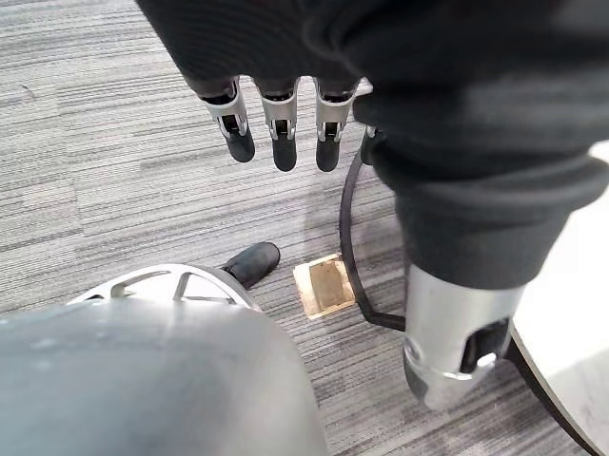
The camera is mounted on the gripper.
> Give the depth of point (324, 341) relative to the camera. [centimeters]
57.9 centimeters.
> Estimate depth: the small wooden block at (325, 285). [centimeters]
59.9 centimeters.
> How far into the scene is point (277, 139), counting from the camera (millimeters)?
180 millimeters.
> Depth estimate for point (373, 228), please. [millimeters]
640 millimeters.
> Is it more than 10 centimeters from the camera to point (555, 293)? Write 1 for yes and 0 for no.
1
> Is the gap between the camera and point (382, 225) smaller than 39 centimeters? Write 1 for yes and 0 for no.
0
